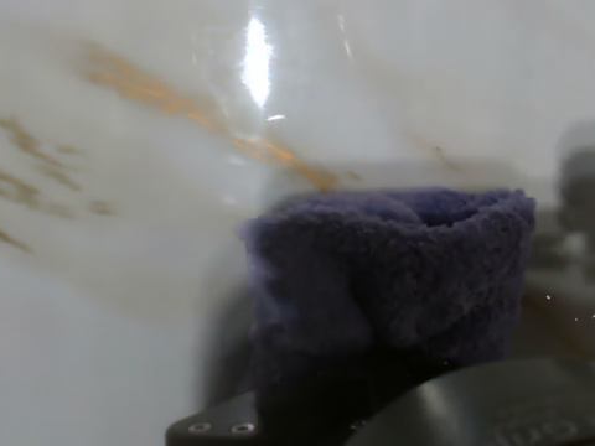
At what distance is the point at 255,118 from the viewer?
20.6 cm

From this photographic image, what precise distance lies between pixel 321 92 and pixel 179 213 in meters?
0.070

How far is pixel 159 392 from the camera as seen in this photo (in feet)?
0.719

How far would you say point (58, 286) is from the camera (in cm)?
21.2

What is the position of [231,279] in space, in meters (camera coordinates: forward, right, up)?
(0.214, -0.025, -0.022)

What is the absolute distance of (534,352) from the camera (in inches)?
8.77

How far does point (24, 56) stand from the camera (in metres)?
0.201

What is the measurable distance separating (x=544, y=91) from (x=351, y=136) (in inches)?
2.87

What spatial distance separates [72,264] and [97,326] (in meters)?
0.026

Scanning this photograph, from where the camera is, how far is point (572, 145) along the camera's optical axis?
0.693ft

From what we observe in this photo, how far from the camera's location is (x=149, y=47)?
0.663ft

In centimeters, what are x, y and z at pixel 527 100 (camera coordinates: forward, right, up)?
(20.8, 8.5, 4.5)

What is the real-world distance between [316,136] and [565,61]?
0.312 ft

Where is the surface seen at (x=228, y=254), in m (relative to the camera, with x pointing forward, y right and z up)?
(0.213, -0.026, -0.012)

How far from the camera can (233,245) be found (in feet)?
0.697

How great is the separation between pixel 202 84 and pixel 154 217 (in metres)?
0.052

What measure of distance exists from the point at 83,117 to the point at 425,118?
0.411ft

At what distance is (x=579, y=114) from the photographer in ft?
0.688
